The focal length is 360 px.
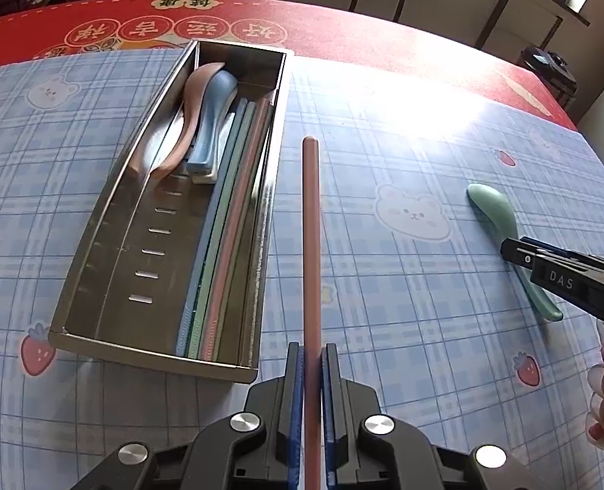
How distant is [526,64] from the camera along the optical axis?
3.503 feet

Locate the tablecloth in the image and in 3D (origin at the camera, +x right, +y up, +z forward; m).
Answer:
(402,291), at (0.067, -0.031, 0.234)

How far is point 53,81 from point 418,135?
0.382m

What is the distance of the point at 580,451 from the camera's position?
0.613ft

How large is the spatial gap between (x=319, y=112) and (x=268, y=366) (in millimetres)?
235

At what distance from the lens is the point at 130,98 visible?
0.285m

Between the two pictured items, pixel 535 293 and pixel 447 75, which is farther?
pixel 447 75

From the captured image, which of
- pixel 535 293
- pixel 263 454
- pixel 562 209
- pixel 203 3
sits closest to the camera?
pixel 263 454

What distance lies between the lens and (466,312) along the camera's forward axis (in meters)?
0.236

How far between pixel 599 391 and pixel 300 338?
0.215 meters

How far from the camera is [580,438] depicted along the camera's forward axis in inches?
7.63

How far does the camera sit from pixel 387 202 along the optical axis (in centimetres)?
27.6

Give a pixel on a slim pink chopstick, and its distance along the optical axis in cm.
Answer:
[312,244], 13.6 cm

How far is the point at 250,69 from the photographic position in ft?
1.026

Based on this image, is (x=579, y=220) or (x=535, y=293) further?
(x=579, y=220)

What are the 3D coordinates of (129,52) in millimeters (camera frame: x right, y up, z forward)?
(-191, 215, 329)

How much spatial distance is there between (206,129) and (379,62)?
28.0cm

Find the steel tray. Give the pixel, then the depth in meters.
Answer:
(172, 360), 0.140 meters

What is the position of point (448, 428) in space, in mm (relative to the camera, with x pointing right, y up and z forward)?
(88, -110, 187)

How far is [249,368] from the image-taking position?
0.477ft
